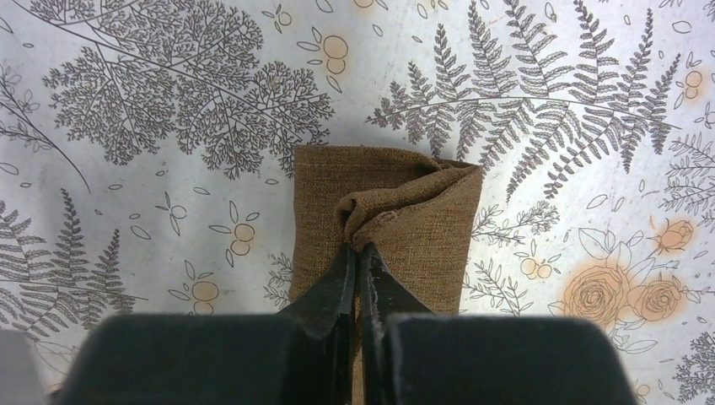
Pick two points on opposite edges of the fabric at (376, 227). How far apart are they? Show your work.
True span ~ 7.9 cm
Opposite edges: (295, 220), (469, 235)
Span in the image = sqrt((469 - 295)**2 + (235 - 220)**2) = 175 px
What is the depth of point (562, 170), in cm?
18.7
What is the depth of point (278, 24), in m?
0.157
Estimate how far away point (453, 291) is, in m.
0.168
